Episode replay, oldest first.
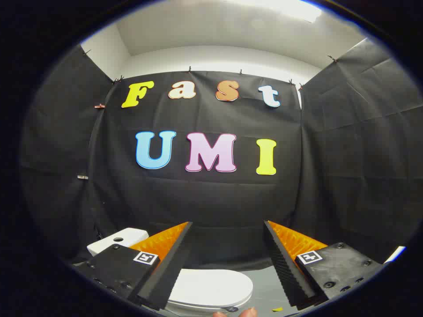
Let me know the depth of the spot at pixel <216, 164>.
1.01 m
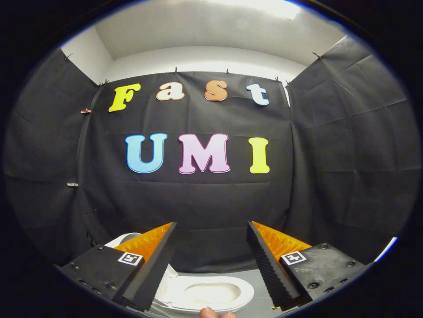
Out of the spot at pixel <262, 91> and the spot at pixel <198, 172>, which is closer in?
the spot at pixel <198, 172>
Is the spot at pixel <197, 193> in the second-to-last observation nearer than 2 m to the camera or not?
yes
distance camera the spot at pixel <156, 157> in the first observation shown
1.01 m
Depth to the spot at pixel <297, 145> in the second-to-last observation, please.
1.02 m
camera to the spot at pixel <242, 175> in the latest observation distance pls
1.01 m
